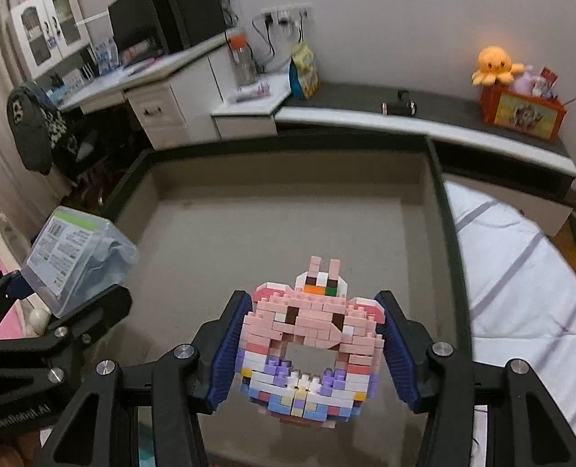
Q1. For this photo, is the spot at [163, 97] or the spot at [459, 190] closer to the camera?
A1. Pretty sure it's the spot at [459, 190].

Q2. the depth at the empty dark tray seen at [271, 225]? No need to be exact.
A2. Estimated at 231 mm.

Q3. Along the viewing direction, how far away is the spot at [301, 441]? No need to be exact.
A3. I'd say 127 mm.

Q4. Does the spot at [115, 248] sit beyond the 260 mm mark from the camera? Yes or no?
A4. No.

